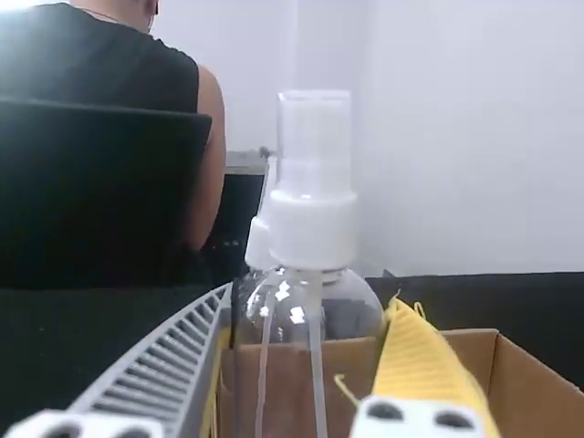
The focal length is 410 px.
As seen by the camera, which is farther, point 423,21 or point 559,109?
point 423,21

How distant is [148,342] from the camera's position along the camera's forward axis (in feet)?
0.31

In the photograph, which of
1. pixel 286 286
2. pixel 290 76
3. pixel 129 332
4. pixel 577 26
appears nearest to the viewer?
pixel 286 286

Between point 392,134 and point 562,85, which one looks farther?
point 392,134

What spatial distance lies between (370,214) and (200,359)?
1291mm

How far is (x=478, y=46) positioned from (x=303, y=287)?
0.98 meters

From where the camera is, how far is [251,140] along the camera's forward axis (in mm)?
1554

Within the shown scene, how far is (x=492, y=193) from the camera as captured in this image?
861 mm

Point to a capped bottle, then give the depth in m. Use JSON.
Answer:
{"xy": [315, 311], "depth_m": 0.105}

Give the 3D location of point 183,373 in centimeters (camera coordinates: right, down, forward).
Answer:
(-2.1, 3.4, 8.8)

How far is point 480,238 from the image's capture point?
892mm

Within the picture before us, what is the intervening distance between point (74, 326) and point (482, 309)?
14.49 inches

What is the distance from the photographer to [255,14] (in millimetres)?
1438

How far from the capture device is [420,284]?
1.430 ft

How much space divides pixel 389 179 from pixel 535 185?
501 mm

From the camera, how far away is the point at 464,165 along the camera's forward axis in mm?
944

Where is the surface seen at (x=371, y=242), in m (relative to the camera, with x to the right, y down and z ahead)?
(0.295, 0.094, 1.343)

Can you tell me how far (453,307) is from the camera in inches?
16.02
